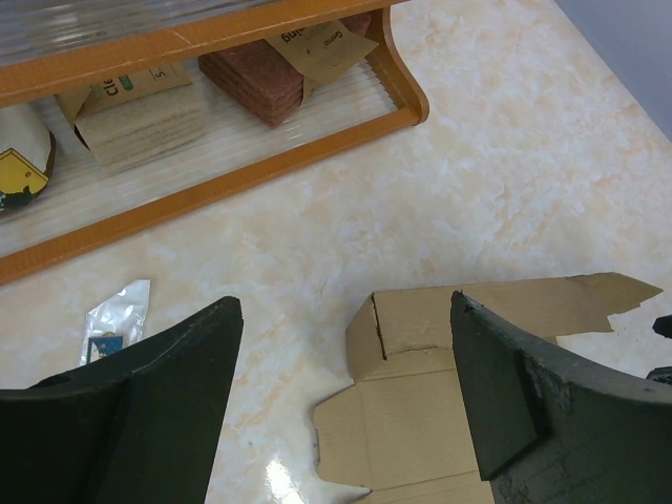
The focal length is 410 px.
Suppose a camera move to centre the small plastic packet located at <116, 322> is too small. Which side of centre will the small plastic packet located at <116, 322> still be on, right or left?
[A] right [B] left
B
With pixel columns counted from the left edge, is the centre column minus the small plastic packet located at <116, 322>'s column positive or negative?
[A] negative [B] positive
B
